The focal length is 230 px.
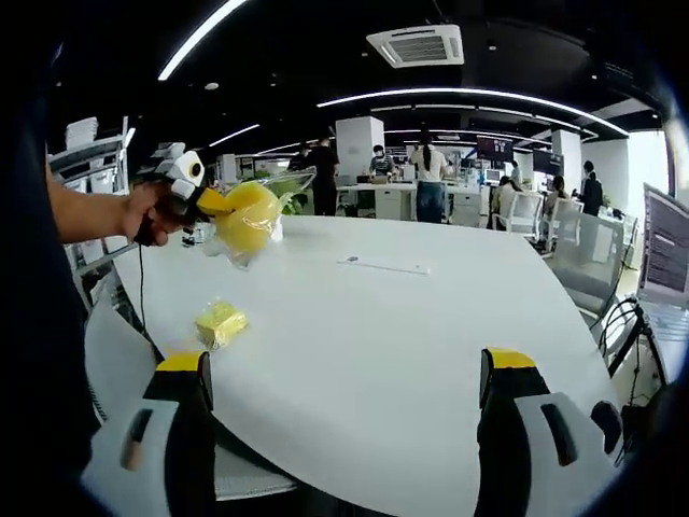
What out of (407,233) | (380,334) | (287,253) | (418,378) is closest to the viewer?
(418,378)

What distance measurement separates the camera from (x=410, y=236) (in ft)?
3.188

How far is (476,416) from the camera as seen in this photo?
0.670ft

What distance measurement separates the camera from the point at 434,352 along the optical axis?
336 mm

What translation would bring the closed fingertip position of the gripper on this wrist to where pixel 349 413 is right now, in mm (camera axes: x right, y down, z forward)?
(-7, 149, 116)

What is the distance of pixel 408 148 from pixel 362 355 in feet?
19.763

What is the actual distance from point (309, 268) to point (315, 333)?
31.3 cm

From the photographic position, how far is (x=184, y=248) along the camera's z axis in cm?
102.8

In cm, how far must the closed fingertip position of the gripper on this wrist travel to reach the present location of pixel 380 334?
28.8

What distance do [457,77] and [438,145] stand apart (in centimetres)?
286.4

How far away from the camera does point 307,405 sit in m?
0.256

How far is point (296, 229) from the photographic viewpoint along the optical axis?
120.3 centimetres

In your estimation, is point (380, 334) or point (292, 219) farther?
point (292, 219)

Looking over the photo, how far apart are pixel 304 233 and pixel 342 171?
456.6 centimetres

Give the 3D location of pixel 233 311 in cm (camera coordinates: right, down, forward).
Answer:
(-23.0, 11.4, 41.4)

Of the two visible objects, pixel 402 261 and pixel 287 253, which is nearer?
pixel 402 261

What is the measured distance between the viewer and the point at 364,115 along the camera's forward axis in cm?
456.8

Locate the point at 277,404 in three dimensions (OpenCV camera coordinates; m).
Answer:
(-0.094, 0.205, 0.255)

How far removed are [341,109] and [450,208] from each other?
3.440 metres

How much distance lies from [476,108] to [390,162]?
228.5 centimetres

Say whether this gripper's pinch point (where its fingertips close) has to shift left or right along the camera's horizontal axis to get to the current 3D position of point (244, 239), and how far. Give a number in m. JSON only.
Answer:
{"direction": "left", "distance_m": 0.121}

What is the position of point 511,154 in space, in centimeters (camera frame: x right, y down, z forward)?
(224.8, -137.2, 223.6)

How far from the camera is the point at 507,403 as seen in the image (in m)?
0.050

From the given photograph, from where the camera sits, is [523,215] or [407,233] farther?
[523,215]

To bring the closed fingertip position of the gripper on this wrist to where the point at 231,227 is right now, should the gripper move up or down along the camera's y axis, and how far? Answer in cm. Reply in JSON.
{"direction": "up", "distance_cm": 8.7}

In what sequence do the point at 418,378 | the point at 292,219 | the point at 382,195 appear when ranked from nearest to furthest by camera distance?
1. the point at 418,378
2. the point at 292,219
3. the point at 382,195

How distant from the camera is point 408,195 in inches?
129.63
